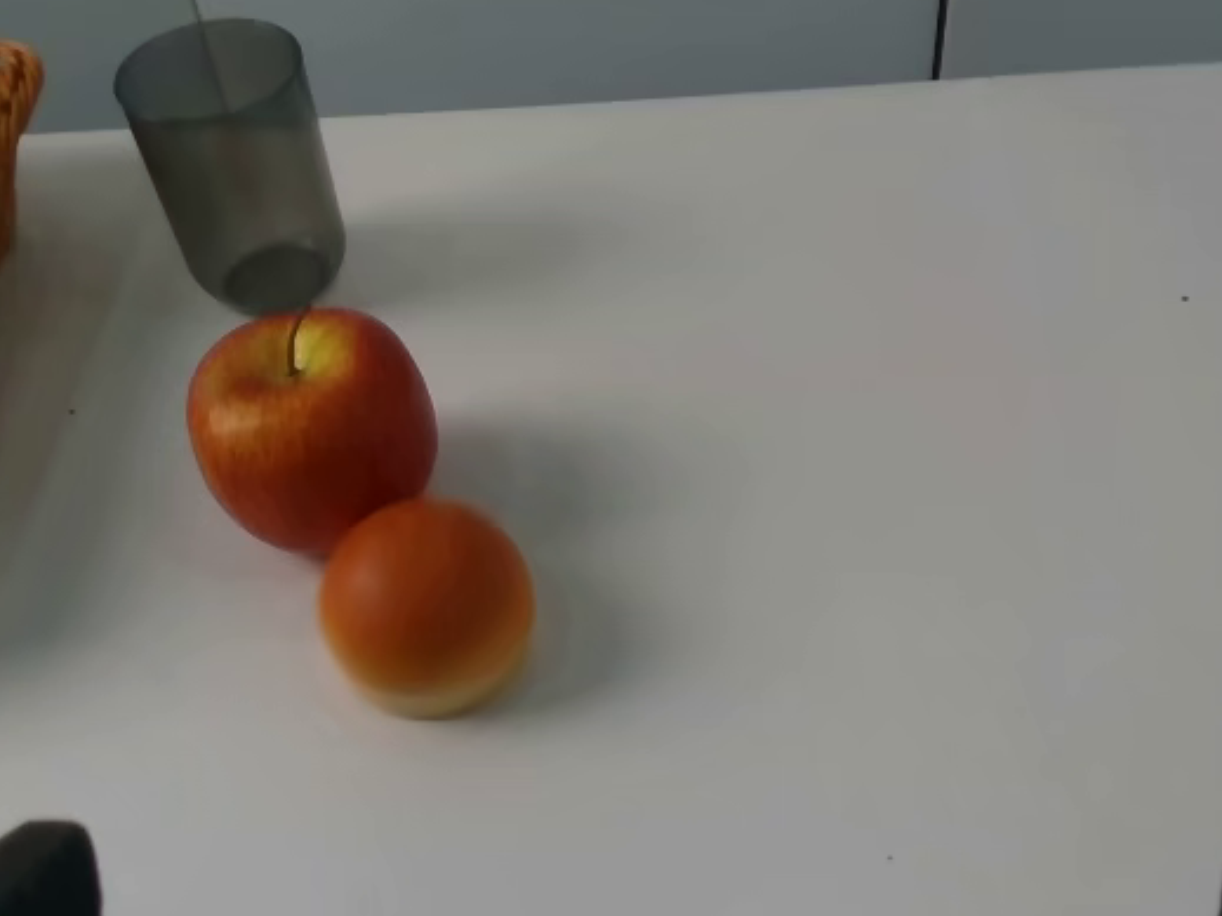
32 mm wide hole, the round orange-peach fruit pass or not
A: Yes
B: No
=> B: No
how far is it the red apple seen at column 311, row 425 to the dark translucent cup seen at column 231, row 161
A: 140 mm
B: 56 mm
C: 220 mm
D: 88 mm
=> A: 140 mm
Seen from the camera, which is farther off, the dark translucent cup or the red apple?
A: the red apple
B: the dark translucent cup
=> B: the dark translucent cup
